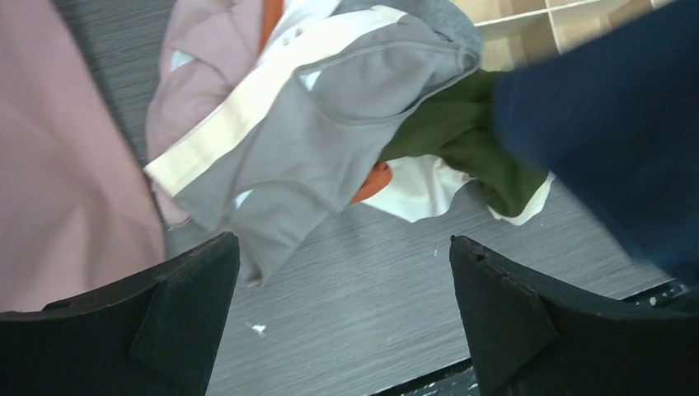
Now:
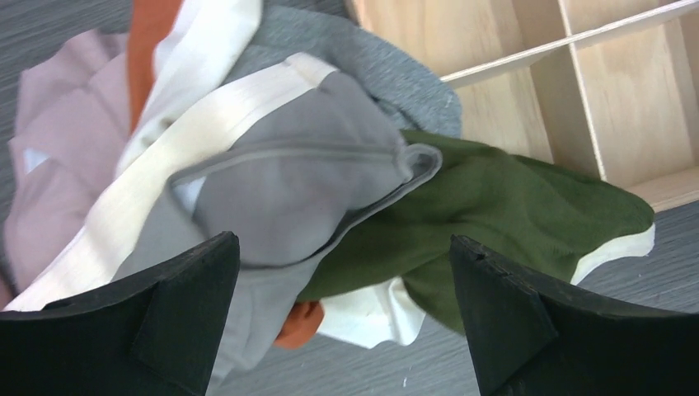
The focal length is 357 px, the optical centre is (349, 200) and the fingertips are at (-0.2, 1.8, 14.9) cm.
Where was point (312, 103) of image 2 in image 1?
[396, 29]
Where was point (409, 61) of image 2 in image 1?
[456, 9]
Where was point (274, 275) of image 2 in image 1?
[375, 124]
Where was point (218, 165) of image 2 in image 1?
[334, 60]
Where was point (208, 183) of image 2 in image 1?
[325, 73]
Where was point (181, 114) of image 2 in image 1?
[309, 27]
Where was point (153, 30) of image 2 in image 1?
out of view
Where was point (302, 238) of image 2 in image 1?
[394, 101]
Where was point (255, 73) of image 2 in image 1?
[353, 12]
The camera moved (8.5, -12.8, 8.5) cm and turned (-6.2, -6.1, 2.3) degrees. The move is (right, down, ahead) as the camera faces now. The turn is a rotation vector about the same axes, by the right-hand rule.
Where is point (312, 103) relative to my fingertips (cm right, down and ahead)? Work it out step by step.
Same point in image 1: (396, 29)
Lens distortion: small
Corrected for the turn = (396, 29) rotated by (6.2, 6.1, -2.3) degrees = (431, -28)
Shift in y = -28 − 103 = -131 px
Pixels from centre = -28 − 200 = -228 px
Depth = (focal length × move down − pixels from centre × move ahead) / shift = (357 × (-12.8) − (-228) × 8.5) / (-131) = (-4569.6 − (-1938)) / (-131) = -2631.6 / (-131) = 20.1 cm
Right of the camera = (x − centre x) × depth / focal length = (312 − 349) × 20.1 / 357 = -2.1 cm
Down from the camera = (y − centre y) × depth / focal length = (103 − 200) × 20.1 / 357 = -5.5 cm
Offset = (right, down, depth) − fingertips = (-2.1, -5.5, 20.1) − (-0.2, 1.8, 14.9) = (-1.9, -7.3, 5.2) cm
Would closing now pinch that exact spot? no
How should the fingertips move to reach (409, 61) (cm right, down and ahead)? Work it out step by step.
Same point in image 1: (456, 9)
Lens distortion: small
Corrected for the turn = (456, 9) rotated by (6.2, 6.1, -2.3) degrees = (499, -59)
Shift in y = -59 − 61 = -120 px
Pixels from centre = -59 − 200 = -259 px
Depth = (focal length × move down − pixels from centre × move ahead) / shift = (357 × (-12.8) − (-259) × 8.5) / (-120) = (-4569.6 − (-2201.5)) / (-120) = -2368.1 / (-120) = 19.7 cm
Right of the camera = (x − centre x) × depth / focal length = (409 − 349) × 19.7 / 357 = 3.3 cm
Down from the camera = (y − centre y) × depth / focal length = (61 − 200) × 19.7 / 357 = -7.7 cm
Offset = (right, down, depth) − fingertips = (3.3, -7.7, 19.7) − (-0.2, 1.8, 14.9) = (3.5, -9.5, 4.8) cm
Would closing now pinch that exact spot? no
